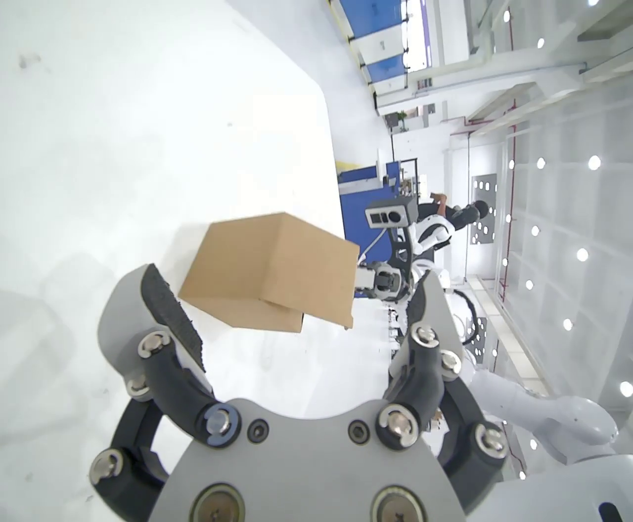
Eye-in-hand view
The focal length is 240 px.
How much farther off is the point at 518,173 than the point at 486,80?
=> Just about 149 centimeters.
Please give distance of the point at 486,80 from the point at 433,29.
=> Approximately 157 centimeters.
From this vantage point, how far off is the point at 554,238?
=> It's about 526 centimeters away.
